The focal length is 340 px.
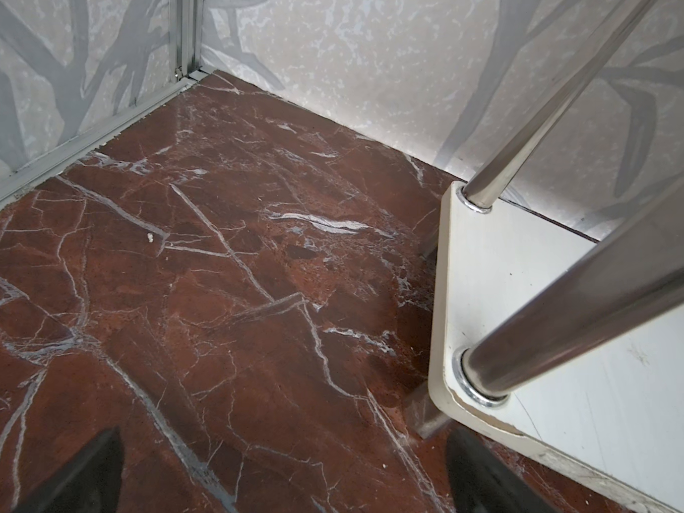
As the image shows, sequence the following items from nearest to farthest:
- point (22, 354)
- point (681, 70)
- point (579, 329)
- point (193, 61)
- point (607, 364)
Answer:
point (579, 329), point (22, 354), point (607, 364), point (681, 70), point (193, 61)

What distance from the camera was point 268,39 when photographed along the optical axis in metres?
0.448

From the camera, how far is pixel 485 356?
178 mm

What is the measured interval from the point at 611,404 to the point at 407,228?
0.657 ft

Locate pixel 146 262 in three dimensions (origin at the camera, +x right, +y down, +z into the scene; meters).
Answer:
(-0.143, 0.004, 0.228)

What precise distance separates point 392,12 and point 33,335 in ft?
1.500

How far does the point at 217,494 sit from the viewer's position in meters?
0.165

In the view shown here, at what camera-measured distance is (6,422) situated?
0.145 metres

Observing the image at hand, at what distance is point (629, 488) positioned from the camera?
18.5 cm

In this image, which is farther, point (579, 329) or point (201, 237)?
point (201, 237)

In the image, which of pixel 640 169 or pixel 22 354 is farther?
pixel 640 169

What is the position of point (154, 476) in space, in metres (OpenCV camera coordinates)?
(-0.095, 0.104, 0.158)

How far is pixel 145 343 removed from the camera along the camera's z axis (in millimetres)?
195

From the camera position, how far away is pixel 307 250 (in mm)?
295

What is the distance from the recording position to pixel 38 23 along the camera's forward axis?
0.856 ft

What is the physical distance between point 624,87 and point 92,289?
0.548m

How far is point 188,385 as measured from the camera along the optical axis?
7.51 inches

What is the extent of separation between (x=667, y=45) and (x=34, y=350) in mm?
597

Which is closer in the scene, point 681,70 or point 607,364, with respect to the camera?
point 607,364

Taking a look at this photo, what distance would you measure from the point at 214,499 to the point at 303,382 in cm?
7.9

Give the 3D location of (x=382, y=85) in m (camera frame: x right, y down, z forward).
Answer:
(0.049, -0.210, 0.460)

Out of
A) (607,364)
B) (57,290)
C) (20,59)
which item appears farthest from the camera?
(20,59)

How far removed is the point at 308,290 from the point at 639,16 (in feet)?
0.818
